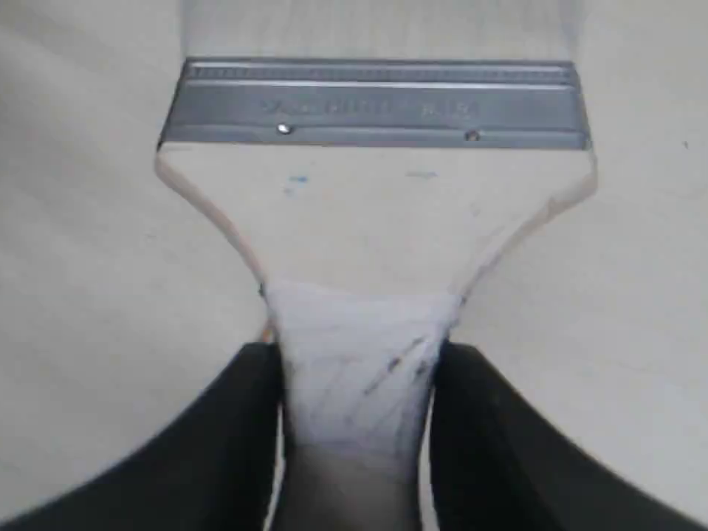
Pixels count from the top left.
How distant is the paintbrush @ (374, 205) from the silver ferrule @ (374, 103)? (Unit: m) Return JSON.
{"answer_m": 0.023}
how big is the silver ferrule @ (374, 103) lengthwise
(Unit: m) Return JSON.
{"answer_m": 0.079}
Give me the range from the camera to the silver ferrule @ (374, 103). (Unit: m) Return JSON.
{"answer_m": 0.129}
